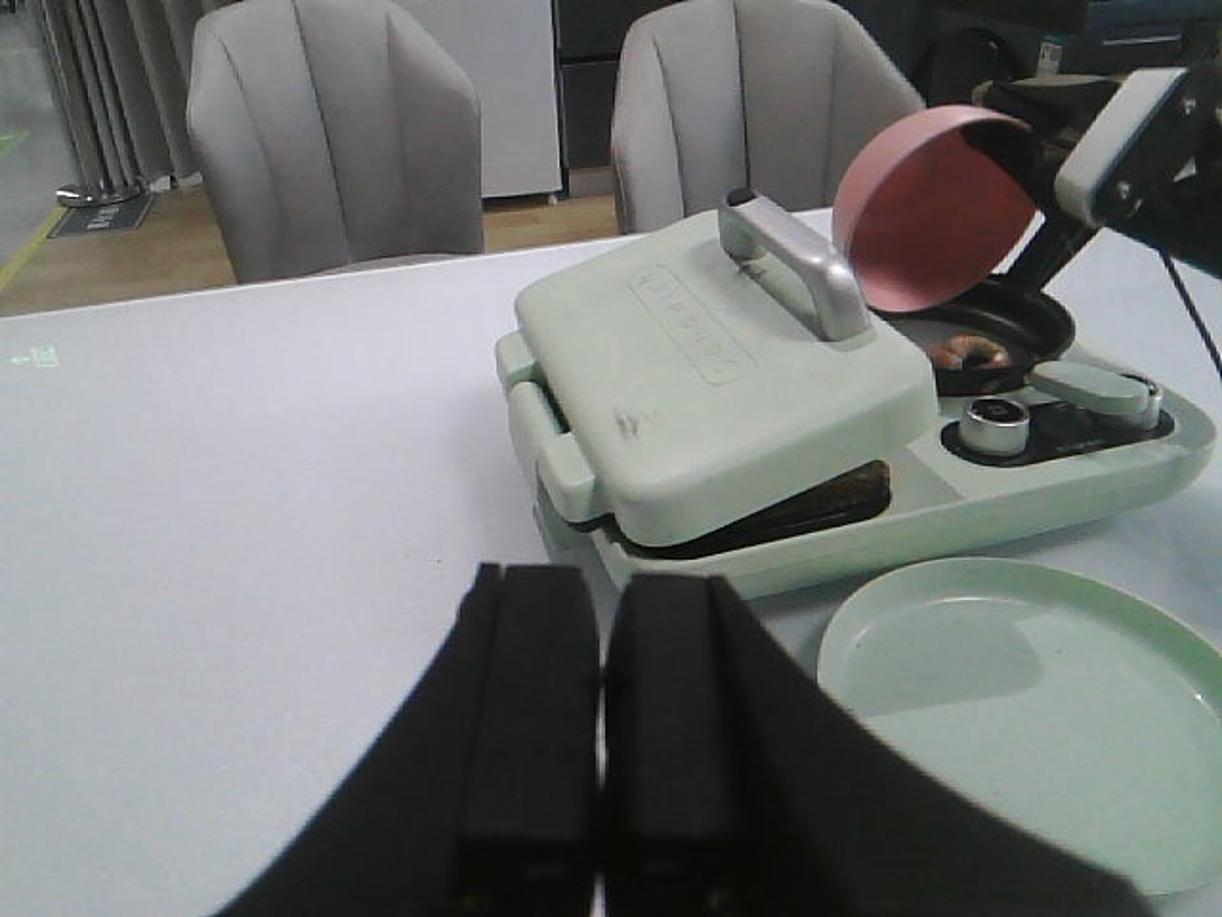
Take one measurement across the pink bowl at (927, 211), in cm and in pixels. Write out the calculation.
Real size ≈ 10.6 cm
Edge pixels: (896, 122), (982, 277)
Apparent size = sqrt((982 - 896)^2 + (277 - 122)^2) = 177 px
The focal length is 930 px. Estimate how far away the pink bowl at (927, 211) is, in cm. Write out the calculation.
Distance from the camera = focal length * real size / apparent size = 930 * 10.6 / 177 = 55.7 cm
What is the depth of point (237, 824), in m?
0.39
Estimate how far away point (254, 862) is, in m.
0.37
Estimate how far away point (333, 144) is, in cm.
168.5
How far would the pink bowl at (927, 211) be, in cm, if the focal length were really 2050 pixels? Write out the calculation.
Distance from the camera = focal length * real size / apparent size = 2050 * 10.6 / 177 = 122.8 cm
